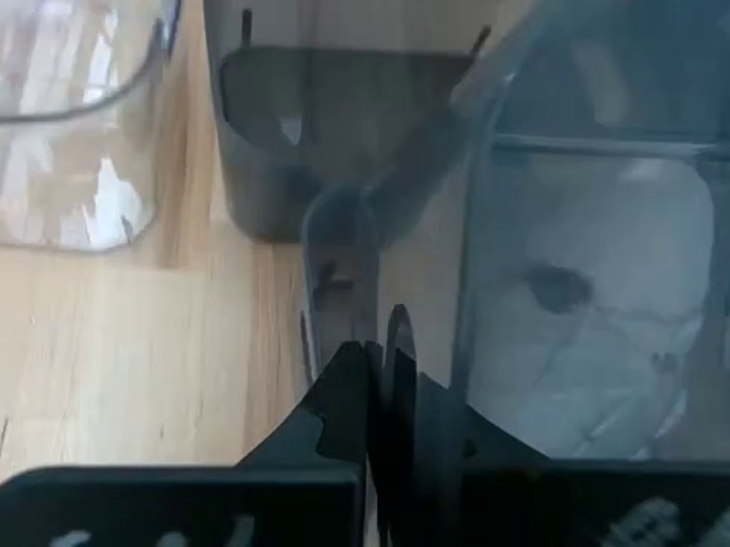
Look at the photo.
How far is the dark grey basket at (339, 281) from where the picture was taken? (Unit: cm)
23.6 cm
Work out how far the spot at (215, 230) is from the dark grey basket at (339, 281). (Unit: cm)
6.5 cm
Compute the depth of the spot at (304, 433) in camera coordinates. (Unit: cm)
6.5 cm
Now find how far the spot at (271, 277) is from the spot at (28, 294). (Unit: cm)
10.5 cm
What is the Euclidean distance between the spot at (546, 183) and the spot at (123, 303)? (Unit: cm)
19.2 cm
